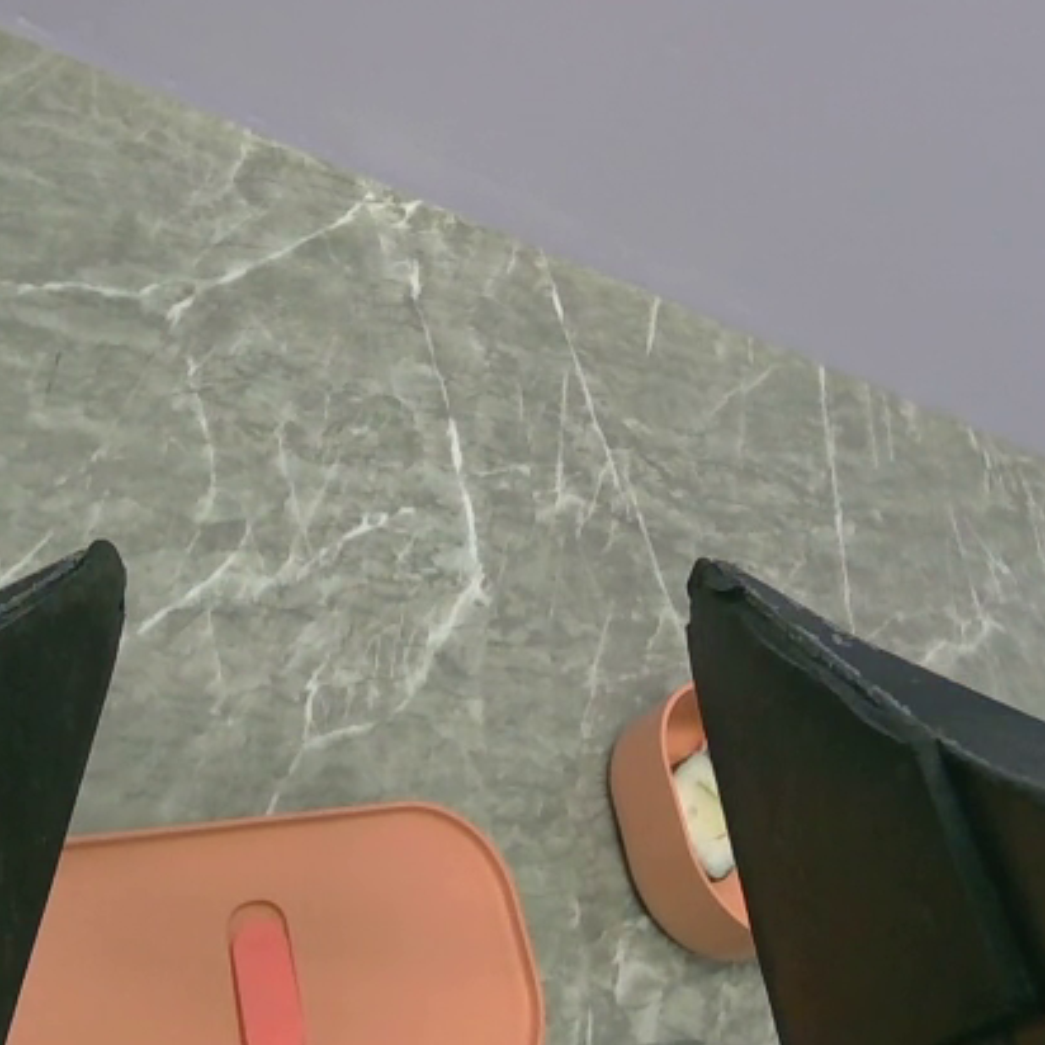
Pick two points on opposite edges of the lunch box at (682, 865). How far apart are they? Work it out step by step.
Physical span ≈ 9.1 cm
Endpoints: (645, 714), (704, 955)
Span in pixels = √((704 − 645)² + (955 − 714)²) = 248 px
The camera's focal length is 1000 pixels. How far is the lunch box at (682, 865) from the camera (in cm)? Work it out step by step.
Distance from the camera = focal length × physical span / span in pixels = 1000 × 9.1 / 248 = 36.7 cm
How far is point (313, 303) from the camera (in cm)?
49.3
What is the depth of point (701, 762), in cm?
40.4
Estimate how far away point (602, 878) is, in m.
0.384
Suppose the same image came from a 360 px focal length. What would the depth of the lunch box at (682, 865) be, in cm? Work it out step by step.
Distance from the camera = focal length × physical span / span in pixels = 360 × 9.1 / 248 = 13.2 cm
